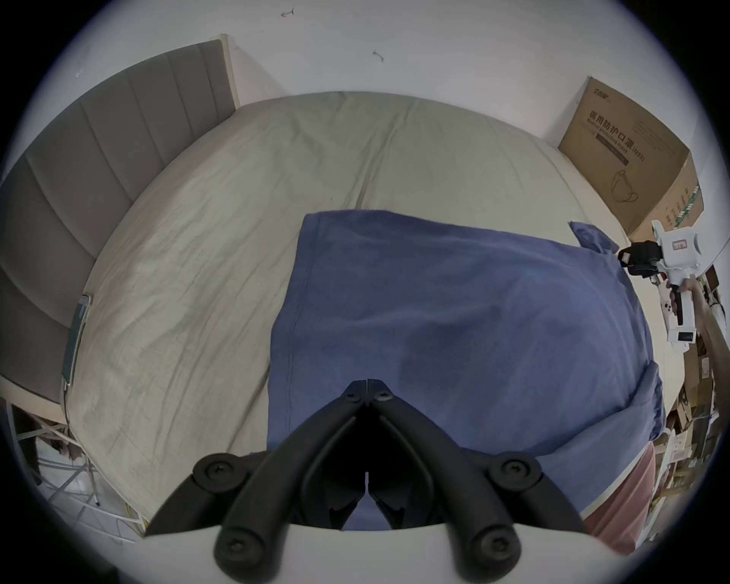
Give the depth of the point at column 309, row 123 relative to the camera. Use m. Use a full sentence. The range from the camera to the point at column 309, row 123 is 0.380 m.
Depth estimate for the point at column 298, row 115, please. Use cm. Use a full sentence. The point at column 298, row 115 lies at roughly 41.7 cm from the camera.
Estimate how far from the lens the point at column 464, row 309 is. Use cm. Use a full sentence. The point at column 464, row 309 is at a depth of 18.1 cm.
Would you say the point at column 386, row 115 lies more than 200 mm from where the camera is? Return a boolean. True
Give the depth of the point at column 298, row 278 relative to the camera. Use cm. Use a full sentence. Looking through the camera, the point at column 298, row 278 is about 18.9 cm away.
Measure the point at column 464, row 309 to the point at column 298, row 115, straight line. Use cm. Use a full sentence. The Euclidean distance from the point at column 464, row 309 to the point at column 298, row 115 measures 58.8 cm.
